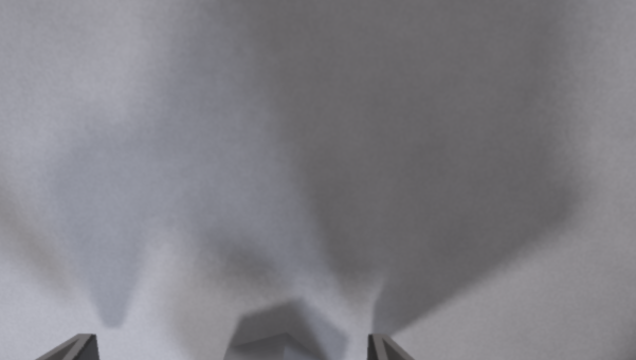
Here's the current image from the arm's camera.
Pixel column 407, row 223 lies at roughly 9.6 centimetres from the camera.
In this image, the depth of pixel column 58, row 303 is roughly 10.2 centimetres.
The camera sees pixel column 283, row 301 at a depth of 10.2 centimetres.
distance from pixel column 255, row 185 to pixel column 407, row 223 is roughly 3.4 centimetres
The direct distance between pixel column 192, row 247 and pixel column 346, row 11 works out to 5.9 centimetres.
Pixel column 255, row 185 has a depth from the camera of 9.4 centimetres.
